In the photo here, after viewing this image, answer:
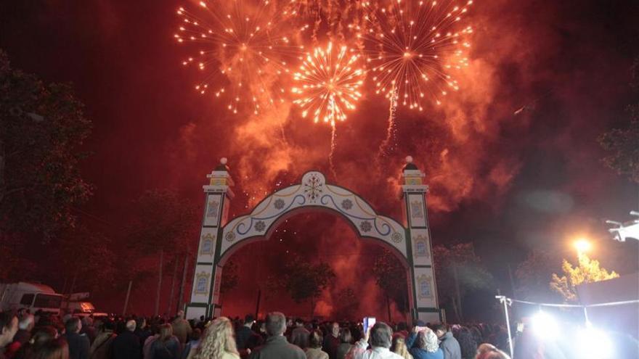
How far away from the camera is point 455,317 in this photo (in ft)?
127

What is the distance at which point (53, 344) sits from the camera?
362cm

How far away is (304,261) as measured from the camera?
40594 millimetres

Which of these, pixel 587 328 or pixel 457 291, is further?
pixel 457 291

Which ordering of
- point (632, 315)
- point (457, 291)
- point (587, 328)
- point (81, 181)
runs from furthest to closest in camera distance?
1. point (457, 291)
2. point (81, 181)
3. point (632, 315)
4. point (587, 328)

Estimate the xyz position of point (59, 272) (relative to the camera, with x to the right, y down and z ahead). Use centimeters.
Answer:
(-2569, 920, 3425)

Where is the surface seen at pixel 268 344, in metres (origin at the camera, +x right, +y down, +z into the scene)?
(-0.60, 1.94, 4.06)

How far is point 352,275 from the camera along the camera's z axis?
4838cm

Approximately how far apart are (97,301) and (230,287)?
19.8m

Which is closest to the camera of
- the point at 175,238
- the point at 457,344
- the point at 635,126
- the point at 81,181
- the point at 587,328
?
the point at 587,328

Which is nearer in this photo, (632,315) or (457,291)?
(632,315)

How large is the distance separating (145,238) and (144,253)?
1.52 m

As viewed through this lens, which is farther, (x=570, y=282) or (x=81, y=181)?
(x=570, y=282)

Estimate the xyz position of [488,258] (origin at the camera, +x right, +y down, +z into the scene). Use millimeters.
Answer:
(19465, 9126, 39906)

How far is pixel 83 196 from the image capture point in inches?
680

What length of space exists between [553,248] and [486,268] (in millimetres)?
7187

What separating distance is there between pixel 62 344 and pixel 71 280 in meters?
40.8

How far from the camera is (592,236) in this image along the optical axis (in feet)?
97.1

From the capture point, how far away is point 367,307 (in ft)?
152

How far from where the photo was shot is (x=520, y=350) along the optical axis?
16.9 feet

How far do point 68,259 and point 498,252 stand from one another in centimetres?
4349

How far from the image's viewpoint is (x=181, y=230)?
2700 centimetres

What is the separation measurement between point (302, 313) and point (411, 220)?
31.0 meters
